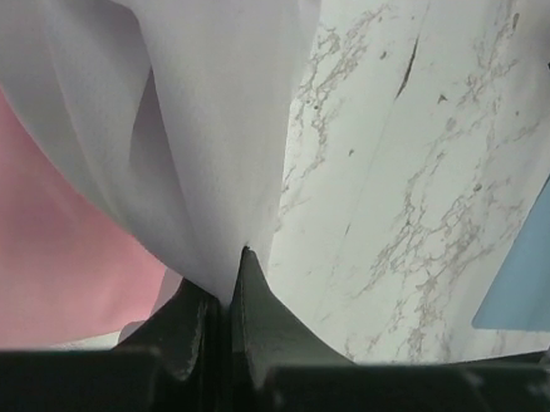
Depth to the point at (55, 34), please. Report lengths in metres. 0.145 m
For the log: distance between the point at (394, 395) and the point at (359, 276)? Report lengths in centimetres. 45.3 cm
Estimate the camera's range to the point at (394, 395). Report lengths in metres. 0.033 m
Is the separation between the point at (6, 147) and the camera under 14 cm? no
